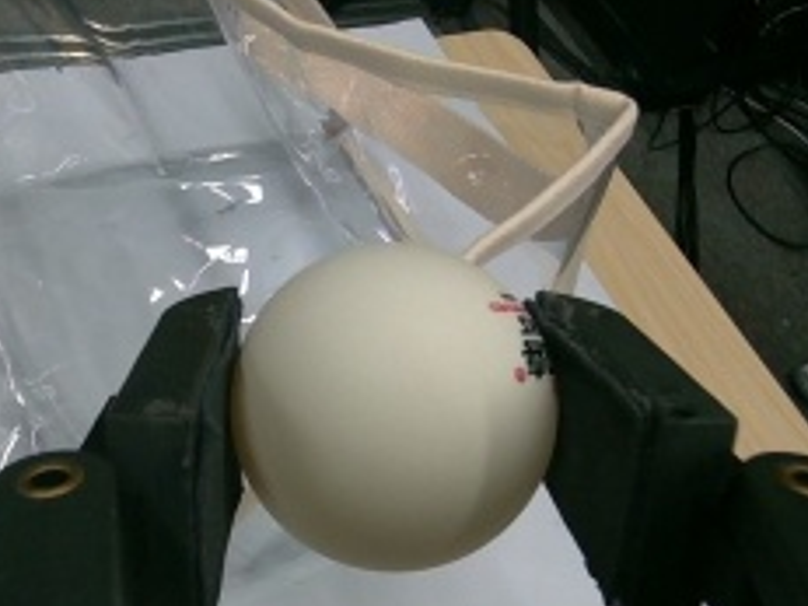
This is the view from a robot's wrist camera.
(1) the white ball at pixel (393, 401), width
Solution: 1.4 in
